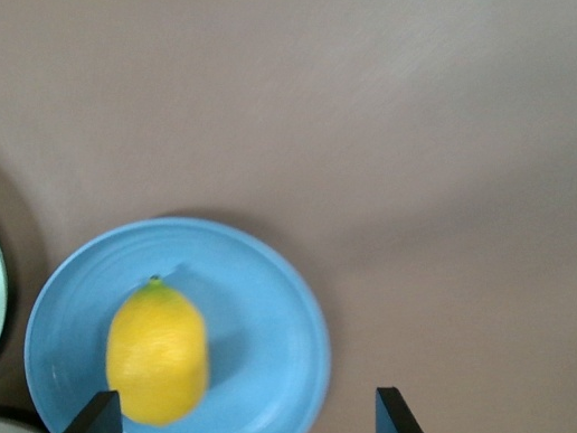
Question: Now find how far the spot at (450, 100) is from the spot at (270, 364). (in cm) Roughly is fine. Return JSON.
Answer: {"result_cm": 22}

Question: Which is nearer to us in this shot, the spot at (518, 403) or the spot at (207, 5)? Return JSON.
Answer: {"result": "spot at (207, 5)"}

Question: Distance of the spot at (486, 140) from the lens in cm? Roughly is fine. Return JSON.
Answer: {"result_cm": 30}

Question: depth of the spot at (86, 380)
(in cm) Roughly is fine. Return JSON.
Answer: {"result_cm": 29}

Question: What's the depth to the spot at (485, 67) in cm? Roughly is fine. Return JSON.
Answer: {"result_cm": 29}

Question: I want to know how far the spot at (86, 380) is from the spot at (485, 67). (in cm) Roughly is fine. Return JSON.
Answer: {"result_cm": 34}

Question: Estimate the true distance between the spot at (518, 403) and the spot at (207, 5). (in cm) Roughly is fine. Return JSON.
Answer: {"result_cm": 36}

